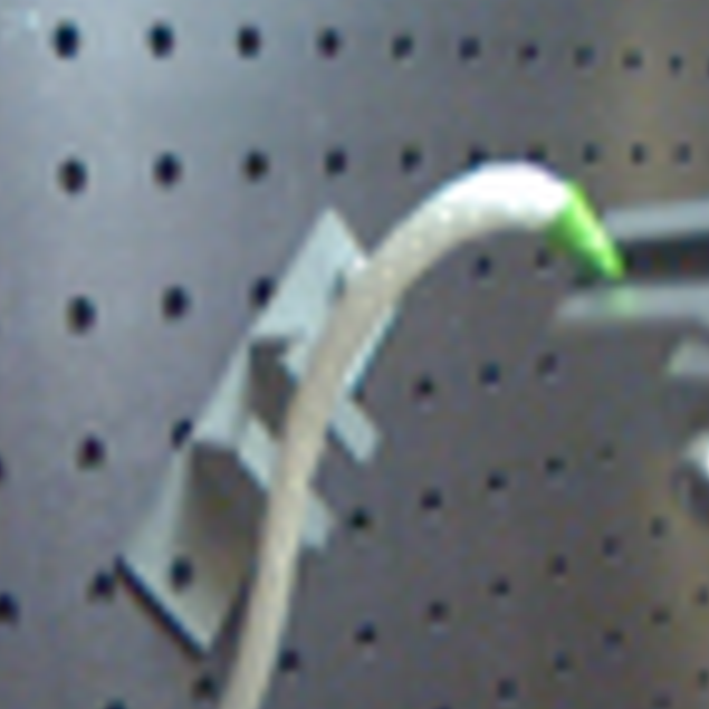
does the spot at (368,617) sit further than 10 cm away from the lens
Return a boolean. True
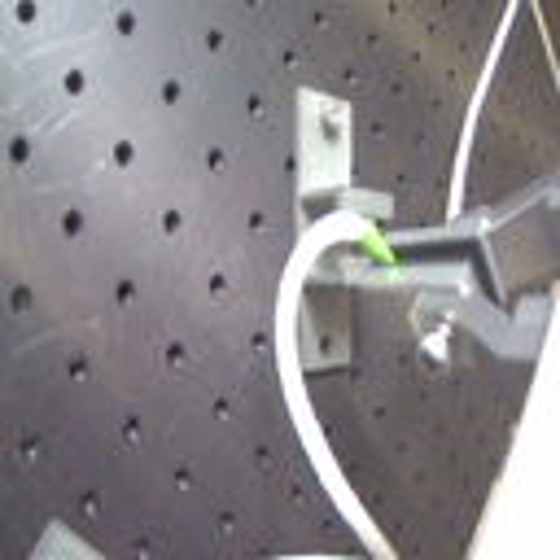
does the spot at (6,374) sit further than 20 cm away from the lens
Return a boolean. False
